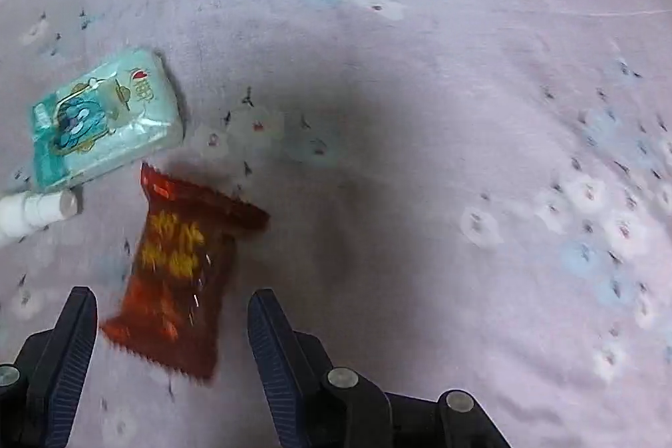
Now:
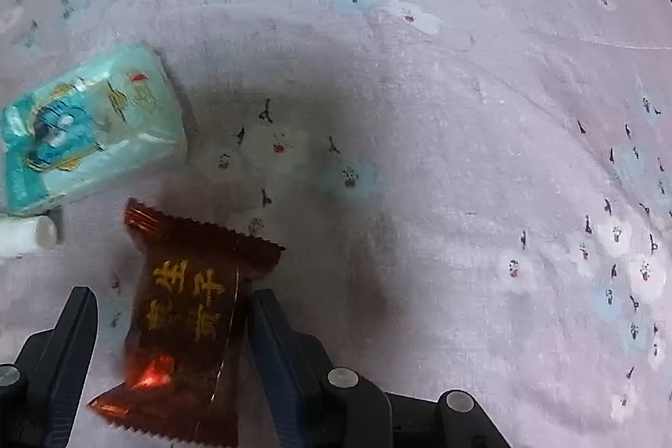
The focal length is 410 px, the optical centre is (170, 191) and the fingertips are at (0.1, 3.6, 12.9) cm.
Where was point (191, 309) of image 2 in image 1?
[174, 250]
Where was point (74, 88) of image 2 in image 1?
[89, 86]
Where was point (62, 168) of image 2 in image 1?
[80, 149]
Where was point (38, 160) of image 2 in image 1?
[61, 146]
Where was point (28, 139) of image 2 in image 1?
[53, 129]
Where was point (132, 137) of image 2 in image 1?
[134, 122]
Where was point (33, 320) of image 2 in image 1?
[57, 282]
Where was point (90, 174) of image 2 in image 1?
[103, 154]
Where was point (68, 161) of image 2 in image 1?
[85, 144]
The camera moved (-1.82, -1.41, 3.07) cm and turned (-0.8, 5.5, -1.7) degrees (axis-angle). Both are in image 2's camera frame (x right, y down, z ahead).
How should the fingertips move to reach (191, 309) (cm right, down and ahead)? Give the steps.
Same point in image 1: (174, 250)
Lens distortion: small
With the camera's turn undone = (174, 250) rotated by (0.8, -5.5, 1.7) degrees = (133, 244)
Parallax in y = 244 - 309 = -65 px
Pixels from centre = 244 - 191 = 53 px
Depth = (focal length * move down - pixels from centre * move ahead) / parallax = (410 * (-1.41) - 53 * 3.07) / (-65) = (-578.1 - 162.71) / (-65) = -740.81 / (-65) = 11.4 cm
Right of the camera = (x - centre x) * depth / focal length = (191 - 170) * 11.4 / 410 = 0.6 cm
Down from the camera = (y - centre y) * depth / focal length = (309 - 191) * 11.4 / 410 = 3.3 cm
From the fingertips = (right, down, depth) - fingertips = (0.6, 3.3, 11.4) - (0.1, 3.6, 12.9) = (0.5, -0.3, -1.5) cm
Between the fingers? yes
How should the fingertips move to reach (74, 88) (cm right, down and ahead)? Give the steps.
Same point in image 1: (89, 86)
Lens distortion: small
With the camera's turn undone = (89, 86) rotated by (0.8, -5.5, 1.7) degrees = (50, 74)
Parallax in x = 50 - 74 = -24 px
Pixels from centre = 50 - 170 = -120 px
Depth = (focal length * move right - pixels from centre * move ahead) / parallax = (410 * (-1.82) - (-120) * 3.07) / (-24) = (-746.2 - (-368.4)) / (-24) = -377.8 / (-24) = 15.7 cm
Right of the camera ~ -3.9 cm
Down from the camera ~ -4.2 cm
From the fingertips = (right, down, depth) - fingertips = (-3.9, -4.2, 15.7) - (0.1, 3.6, 12.9) = (-4.0, -7.8, 2.8) cm
Between the fingers? no
